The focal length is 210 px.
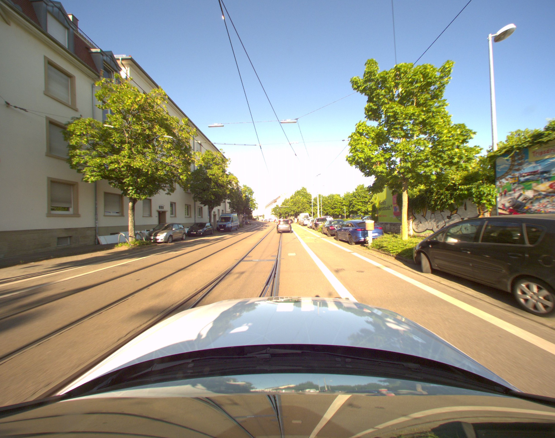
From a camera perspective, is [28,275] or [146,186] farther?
[146,186]

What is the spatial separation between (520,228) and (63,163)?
18.5m

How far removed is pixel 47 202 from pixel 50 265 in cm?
443

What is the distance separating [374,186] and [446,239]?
5862mm

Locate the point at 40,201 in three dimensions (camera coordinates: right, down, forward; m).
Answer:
(-12.18, -0.82, 10.49)

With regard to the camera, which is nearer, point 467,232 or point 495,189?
point 467,232

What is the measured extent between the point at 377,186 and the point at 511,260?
7.11 meters

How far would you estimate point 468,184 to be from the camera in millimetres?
8484

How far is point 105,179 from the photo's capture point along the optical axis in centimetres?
1231

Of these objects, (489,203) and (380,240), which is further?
(380,240)

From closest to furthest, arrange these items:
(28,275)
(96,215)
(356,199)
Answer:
(28,275)
(96,215)
(356,199)

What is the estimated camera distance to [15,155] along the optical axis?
956cm

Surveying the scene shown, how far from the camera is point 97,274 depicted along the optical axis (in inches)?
253

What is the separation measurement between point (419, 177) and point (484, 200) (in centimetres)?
247

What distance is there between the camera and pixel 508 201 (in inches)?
277

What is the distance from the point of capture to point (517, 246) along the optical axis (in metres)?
3.47

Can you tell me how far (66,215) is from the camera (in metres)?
11.9

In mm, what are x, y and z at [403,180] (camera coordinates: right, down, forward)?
(5057, -1509, 8571)

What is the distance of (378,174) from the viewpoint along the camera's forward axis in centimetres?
908

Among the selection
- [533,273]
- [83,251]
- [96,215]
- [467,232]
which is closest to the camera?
[533,273]

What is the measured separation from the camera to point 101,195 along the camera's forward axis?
14.1 metres

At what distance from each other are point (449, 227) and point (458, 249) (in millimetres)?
724

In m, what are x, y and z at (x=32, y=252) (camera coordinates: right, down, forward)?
(-12.09, 1.66, 10.09)
